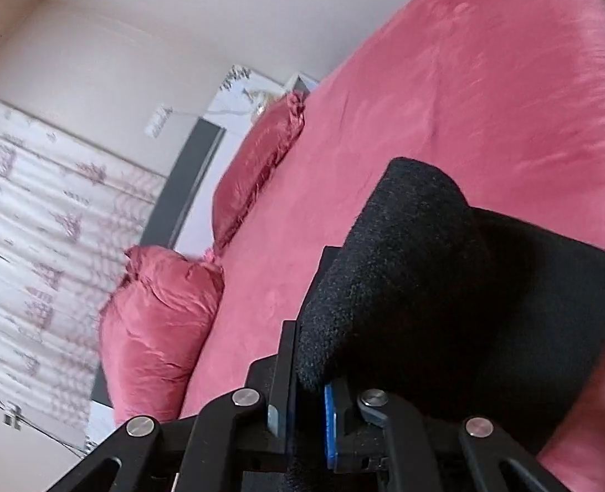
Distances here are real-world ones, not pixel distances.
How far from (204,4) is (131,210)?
1336 millimetres

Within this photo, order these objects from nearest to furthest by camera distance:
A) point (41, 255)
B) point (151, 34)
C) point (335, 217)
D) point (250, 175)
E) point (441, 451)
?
1. point (441, 451)
2. point (335, 217)
3. point (250, 175)
4. point (41, 255)
5. point (151, 34)

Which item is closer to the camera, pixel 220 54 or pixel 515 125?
pixel 515 125

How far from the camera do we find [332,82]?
43.02 inches

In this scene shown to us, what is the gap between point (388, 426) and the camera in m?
0.07

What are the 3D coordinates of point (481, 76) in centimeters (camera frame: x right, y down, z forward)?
(24.8, -23.4, 38.4)

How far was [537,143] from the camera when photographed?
0.27 metres

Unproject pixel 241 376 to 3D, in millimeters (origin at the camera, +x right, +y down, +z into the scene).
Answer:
(-139, 297, 725)

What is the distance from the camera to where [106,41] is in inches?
73.31

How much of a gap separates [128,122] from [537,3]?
7.373 ft

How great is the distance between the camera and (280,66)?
80.95 inches

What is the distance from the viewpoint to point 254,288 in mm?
898

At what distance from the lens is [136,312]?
1.26 metres

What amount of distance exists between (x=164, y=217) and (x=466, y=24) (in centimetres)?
183.0

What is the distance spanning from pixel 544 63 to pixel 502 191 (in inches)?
7.00

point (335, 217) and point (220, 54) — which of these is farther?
point (220, 54)

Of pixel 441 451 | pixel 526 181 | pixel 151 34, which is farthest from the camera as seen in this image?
pixel 151 34

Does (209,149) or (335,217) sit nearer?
(335,217)

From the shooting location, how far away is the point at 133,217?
1865 millimetres

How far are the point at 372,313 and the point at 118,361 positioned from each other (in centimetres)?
137.9

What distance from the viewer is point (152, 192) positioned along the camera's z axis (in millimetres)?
1918

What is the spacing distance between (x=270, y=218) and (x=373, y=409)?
98.1 cm

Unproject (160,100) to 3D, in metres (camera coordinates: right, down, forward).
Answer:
(-0.973, -0.984, 2.035)
